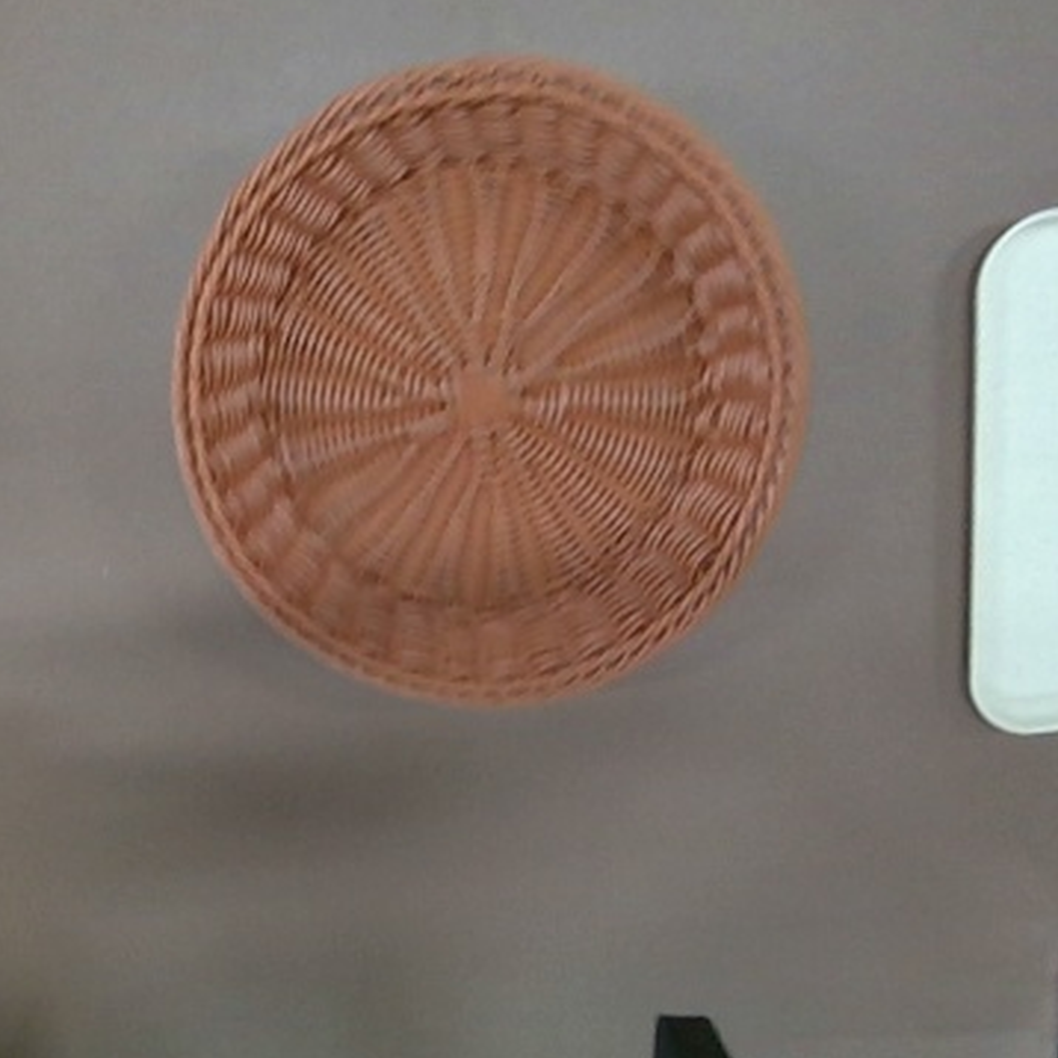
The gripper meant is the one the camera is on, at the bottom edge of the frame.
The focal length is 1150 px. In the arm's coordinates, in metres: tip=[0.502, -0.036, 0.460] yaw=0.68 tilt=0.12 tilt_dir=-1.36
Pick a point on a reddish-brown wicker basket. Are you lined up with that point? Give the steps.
Reddish-brown wicker basket: pixel (492, 382)
Spot straight below the gripper: (427, 534)
Offset right in the image: about 0.033 m
Offset up in the image: about 0.075 m
Image right, in the arm's axes = (cos(yaw), sin(yaw)) = (cos(0.68), sin(0.68)) = (0.778, 0.629)
Image up, in the arm's axes = (-sin(yaw), cos(yaw)) = (-0.629, 0.778)
Move = offset right * image right + offset up * image up = 0.033 * (0.778, 0.629) + 0.075 * (-0.629, 0.778) = (-0.022, 0.079) m
New position = tip + move = (0.502, -0.036) + (-0.022, 0.079) = (0.480, 0.043) m
Length of the move = sqrt((-0.022)^2 + 0.079^2) = 0.082 m
Lined up (within 0.02 m)? 0.082 >= 0.02, so no
